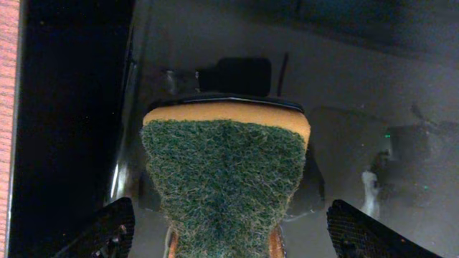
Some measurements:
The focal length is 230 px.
How far do the arm's fingertips sit from the sponge at pixel (225, 165)? 27 mm
